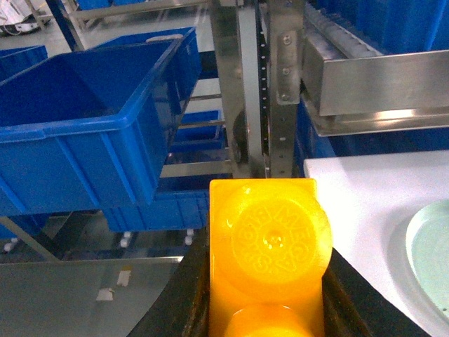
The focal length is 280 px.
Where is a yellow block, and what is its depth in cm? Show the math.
Location: (271, 236)
Endpoints: (210, 257), (329, 258)
Apparent span = sqrt((329 - 210)^2 + (258 - 257)^2) = 119 px
Physical span: about 3.0 cm
Distance = focal length * physical span / apparent span = 280 * 3.0 / 119 = 7.1 cm
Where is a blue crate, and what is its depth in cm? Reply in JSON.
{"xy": [85, 143], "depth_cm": 39.2}
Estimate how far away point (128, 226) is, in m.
0.973
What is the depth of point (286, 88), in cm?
49.2
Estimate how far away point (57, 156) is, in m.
0.405
